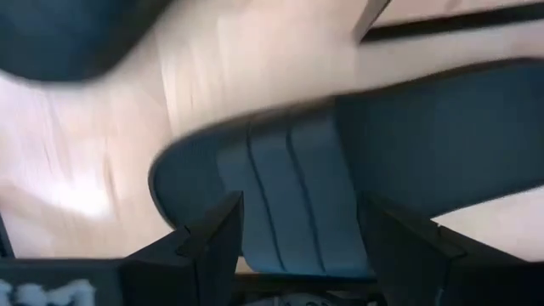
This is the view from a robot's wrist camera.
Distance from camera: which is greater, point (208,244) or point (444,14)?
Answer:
point (444,14)
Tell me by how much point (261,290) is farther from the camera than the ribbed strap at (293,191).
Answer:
about 2.5 inches
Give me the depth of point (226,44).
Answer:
about 7.5 inches
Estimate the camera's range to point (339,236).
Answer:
about 5.8 inches
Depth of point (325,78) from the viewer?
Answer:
about 7.4 inches
